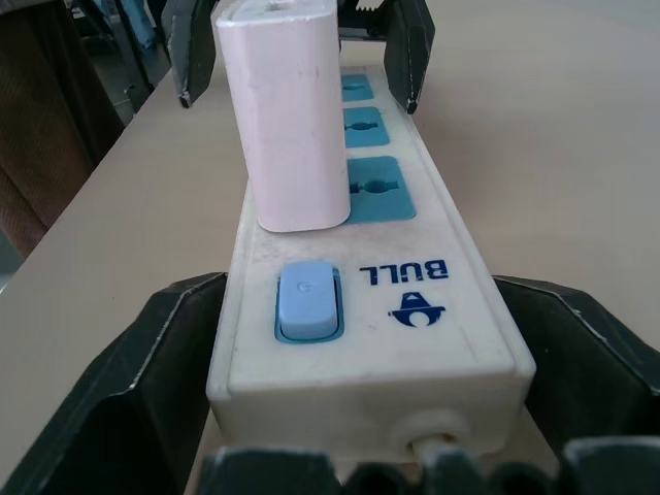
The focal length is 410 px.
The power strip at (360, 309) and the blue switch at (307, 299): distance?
The blue switch at (307, 299) lies at a distance from the power strip at (360, 309) of about 10 mm.
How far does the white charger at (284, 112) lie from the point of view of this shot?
The distance from the camera to the white charger at (284, 112) is 80 mm.
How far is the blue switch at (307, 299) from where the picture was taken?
From the lens, the blue switch at (307, 299) is about 76 mm away.
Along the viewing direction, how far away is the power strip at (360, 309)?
Looking through the camera, the power strip at (360, 309) is about 77 mm away.
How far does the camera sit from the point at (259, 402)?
The distance from the camera to the point at (259, 402) is 67 mm.
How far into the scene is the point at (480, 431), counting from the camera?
The camera sees the point at (480, 431) at a depth of 74 mm.
